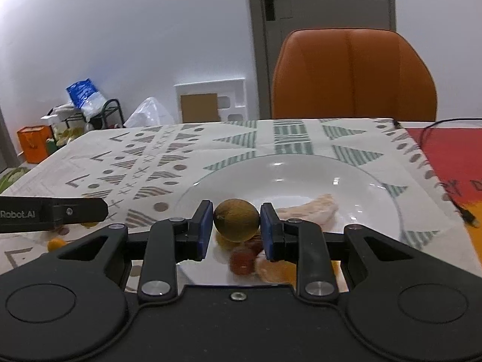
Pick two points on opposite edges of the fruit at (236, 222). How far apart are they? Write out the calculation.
True size ≈ 2.1 cm
Edge pixels: (236, 199), (236, 242)
Apparent size = 242 - 199 = 43 px
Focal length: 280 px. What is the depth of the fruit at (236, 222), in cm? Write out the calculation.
Distance from the camera = focal length · true size / apparent size = 280 · 2.1 / 43 = 13.7 cm
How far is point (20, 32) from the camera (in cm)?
178.6
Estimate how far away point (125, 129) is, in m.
0.59
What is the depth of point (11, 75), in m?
1.99
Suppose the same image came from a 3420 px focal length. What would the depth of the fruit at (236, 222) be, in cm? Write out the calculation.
Distance from the camera = focal length · true size / apparent size = 3420 · 2.1 / 43 = 167.0 cm
